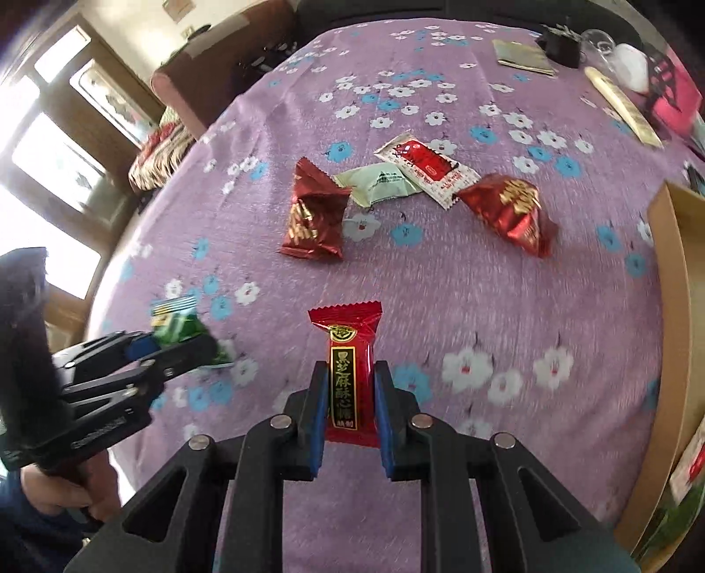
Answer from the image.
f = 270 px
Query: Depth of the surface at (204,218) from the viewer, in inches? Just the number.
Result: 9.4
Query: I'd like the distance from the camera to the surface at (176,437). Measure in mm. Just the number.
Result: 164
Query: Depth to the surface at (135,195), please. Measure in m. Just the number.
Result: 2.020
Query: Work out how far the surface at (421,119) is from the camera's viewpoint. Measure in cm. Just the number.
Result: 19.9
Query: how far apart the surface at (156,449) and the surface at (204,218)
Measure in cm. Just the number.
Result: 22.8
